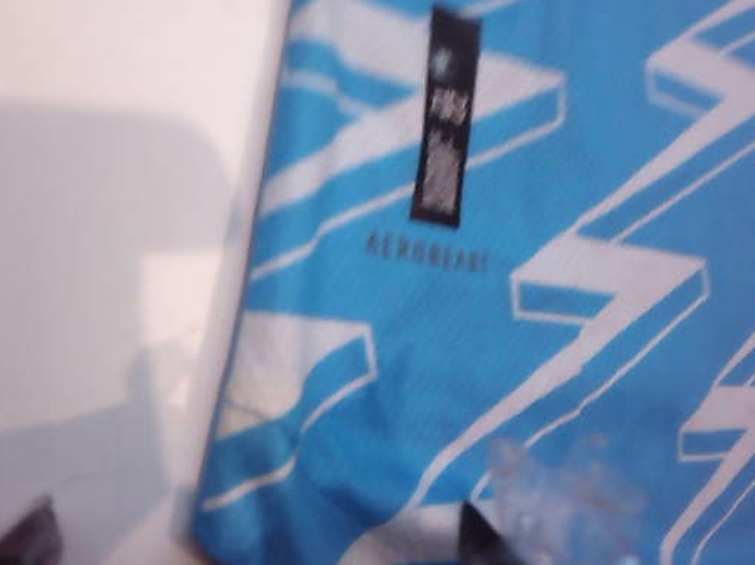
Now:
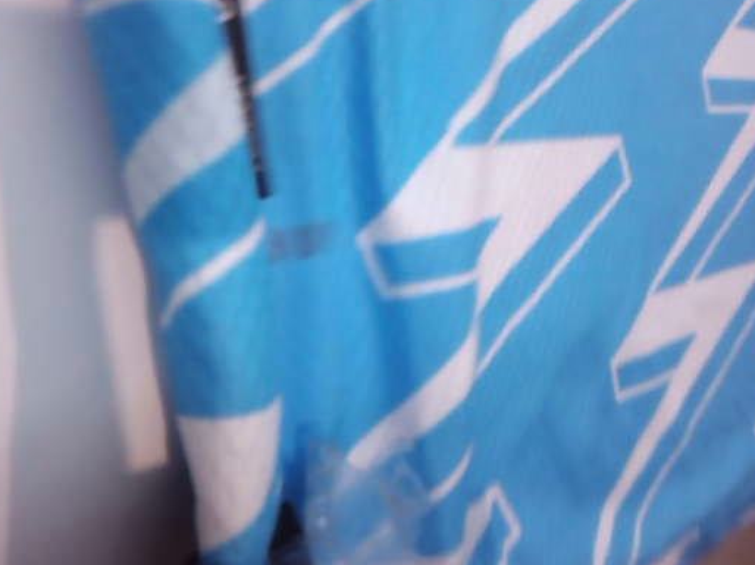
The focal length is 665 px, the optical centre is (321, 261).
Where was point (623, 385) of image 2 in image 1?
[685, 450]
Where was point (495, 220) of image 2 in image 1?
[611, 297]
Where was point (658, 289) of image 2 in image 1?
[722, 383]
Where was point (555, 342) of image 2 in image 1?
[640, 398]
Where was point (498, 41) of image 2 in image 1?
[630, 178]
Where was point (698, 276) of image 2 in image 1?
[750, 384]
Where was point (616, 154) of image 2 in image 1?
[699, 274]
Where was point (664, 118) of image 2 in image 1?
[738, 256]
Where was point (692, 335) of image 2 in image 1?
[741, 429]
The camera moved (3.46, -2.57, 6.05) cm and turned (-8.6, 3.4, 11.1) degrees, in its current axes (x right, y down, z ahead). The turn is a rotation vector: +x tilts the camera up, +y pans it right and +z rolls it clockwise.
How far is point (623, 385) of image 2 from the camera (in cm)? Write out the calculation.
In image 1: (685, 450)
Lens distortion: small
Corrected for the turn = (685, 450) rotated by (8.6, -3.4, -11.1) degrees = (646, 277)
Shift in y = 277 - 385 = -108 px
Pixels from centre = 277 - 261 = 16 px
Depth = (focal length × move down - pixels from centre × move ahead) / shift = (665 × (-2.57) - 16 × 6.05) / (-108) = (-1709.05 - 96.8) / (-108) = -1805.85 / (-108) = 16.7 cm
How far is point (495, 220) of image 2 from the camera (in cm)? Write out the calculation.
In image 1: (611, 297)
Lens distortion: small
Corrected for the turn = (611, 297) rotated by (8.6, -3.4, -11.1) degrees = (560, 146)
Shift in y = 146 - 220 = -74 px
Pixels from centre = 146 - 261 = -115 px
Depth = (focal length × move down - pixels from centre × move ahead) / shift = (665 × (-2.57) - (-115) × 6.05) / (-74) = (-1709.05 - (-695.75)) / (-74) = -1013.3 / (-74) = 13.7 cm
